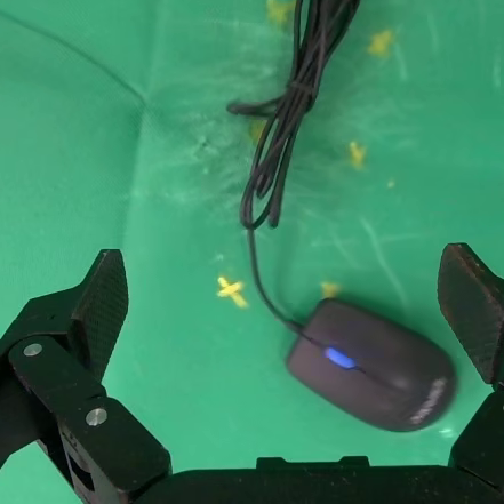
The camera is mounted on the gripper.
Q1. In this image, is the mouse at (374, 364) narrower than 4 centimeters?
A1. No.

